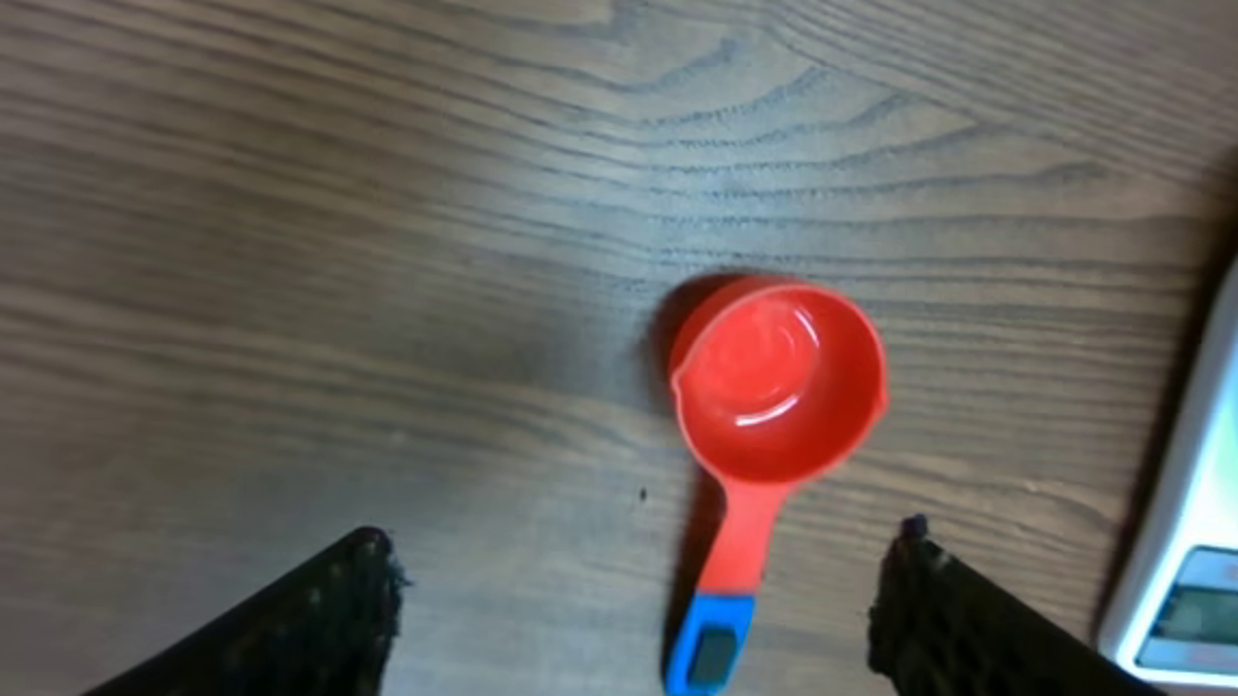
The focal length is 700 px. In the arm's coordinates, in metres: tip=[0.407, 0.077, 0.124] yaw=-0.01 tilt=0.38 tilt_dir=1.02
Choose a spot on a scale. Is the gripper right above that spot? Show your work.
Scale: pixel (1221, 619)
Spot straight below the gripper: (565, 370)
Gap right in the picture ≈ 0.253 m
Gap up in the picture ≈ -0.103 m
Picture right, in the arm's axes = (cos(yaw), sin(yaw)) = (cos(-0.01), sin(-0.01)) = (1.000, -0.010)
Picture up, in the arm's axes = (-sin(yaw), cos(yaw)) = (0.010, 1.000)
Move = gap right * picture right + gap up * picture up = 0.253 * (1.000, -0.010) + (-0.103) * (0.010, 1.000) = (0.252, -0.106) m
Goal = tip + move = (0.407, 0.077) + (0.252, -0.106) = (0.659, -0.029) m
Length of the move = sqrt(0.252^2 + (-0.106)^2) = 0.273 m
Lined up (within 0.02 m)? 0.273 >= 0.02, so no
